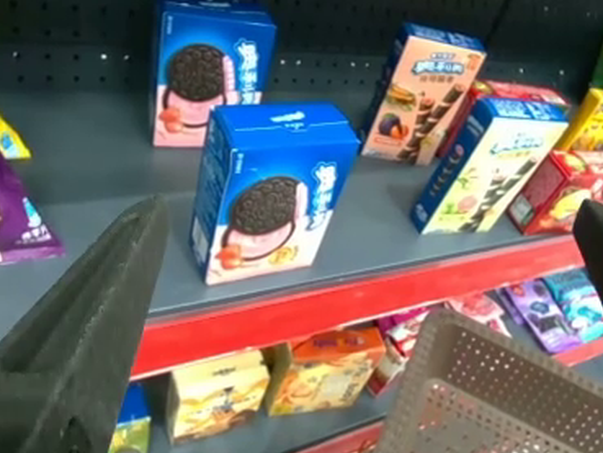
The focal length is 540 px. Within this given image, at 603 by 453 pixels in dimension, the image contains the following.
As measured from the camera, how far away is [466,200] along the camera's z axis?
51.9cm

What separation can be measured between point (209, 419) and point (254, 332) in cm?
34.7

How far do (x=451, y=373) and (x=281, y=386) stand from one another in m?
0.272

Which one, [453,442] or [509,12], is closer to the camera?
[453,442]

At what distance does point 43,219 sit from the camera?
44.8 cm

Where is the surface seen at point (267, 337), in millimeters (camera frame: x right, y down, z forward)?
(-28, 93, 449)

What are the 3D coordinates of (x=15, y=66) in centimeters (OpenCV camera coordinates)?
(-27.6, -15.5, 53.2)

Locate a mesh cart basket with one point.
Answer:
[520, 424]

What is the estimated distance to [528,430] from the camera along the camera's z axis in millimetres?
565

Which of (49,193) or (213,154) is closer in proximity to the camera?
(213,154)

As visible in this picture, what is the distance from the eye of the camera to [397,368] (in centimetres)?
82.2

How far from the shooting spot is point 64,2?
50.7 cm

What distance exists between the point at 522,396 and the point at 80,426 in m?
0.567

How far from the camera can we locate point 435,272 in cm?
51.8

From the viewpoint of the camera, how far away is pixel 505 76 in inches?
31.87

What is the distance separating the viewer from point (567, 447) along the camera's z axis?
0.563 meters

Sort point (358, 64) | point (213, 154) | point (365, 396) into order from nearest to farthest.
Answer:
1. point (213, 154)
2. point (358, 64)
3. point (365, 396)

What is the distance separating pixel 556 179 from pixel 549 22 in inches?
13.84
